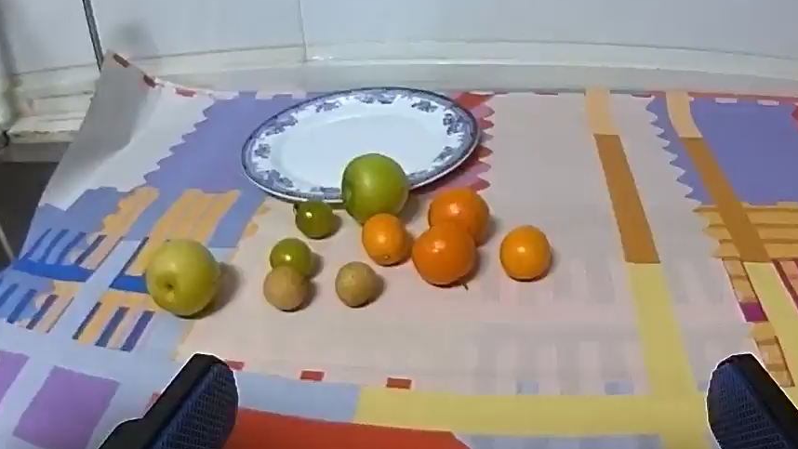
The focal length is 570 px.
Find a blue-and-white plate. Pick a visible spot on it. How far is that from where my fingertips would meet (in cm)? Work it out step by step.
Where the fingertips would meet: at (478, 344), depth ≈ 12.9 cm
Blue-and-white plate: at (297, 157), depth ≈ 51.3 cm
Forward = object depth - fingertip depth = 51.3 - 12.9 = 38.4 cm
Right of the fingertips ≈ -16.4 cm
Down from the fingertips ≈ -6.4 cm
Straight-line distance = sqrt(forward^2 + right^2 + down^2) = sqrt(38.4^2 + (-16.4)^2 + (-6.4)^2) = 42.2 cm
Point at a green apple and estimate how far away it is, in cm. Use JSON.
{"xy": [183, 275], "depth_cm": 31.9}
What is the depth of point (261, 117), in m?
0.590
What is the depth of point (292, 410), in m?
0.279
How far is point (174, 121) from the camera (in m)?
0.597
